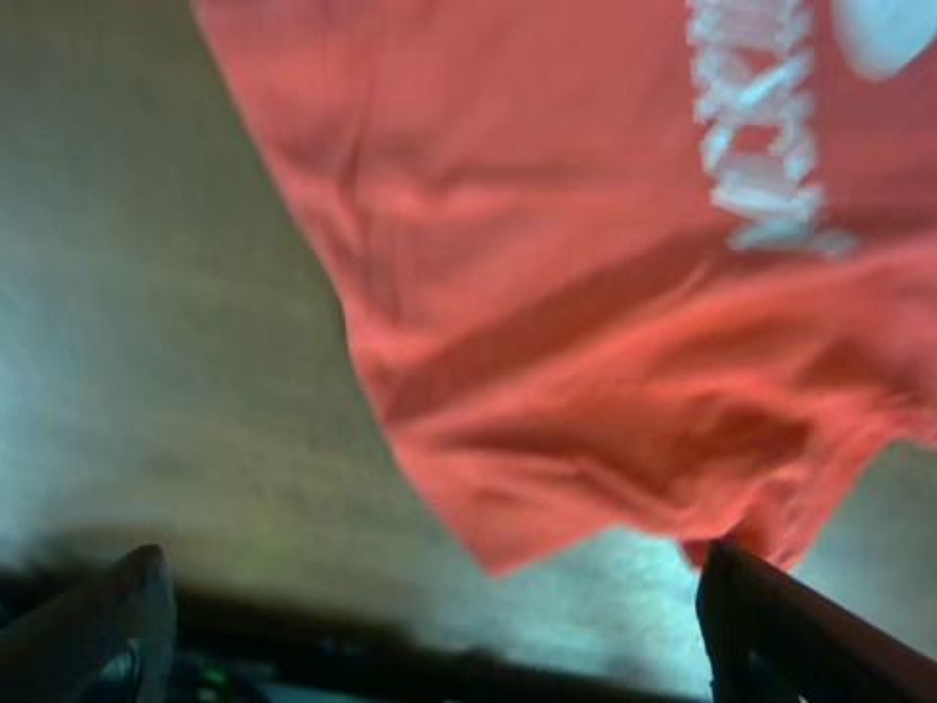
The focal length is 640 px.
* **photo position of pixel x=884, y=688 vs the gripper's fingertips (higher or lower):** Lower.
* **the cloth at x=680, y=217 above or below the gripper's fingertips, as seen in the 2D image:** Above.
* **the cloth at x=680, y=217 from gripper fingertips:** 200 millimetres.
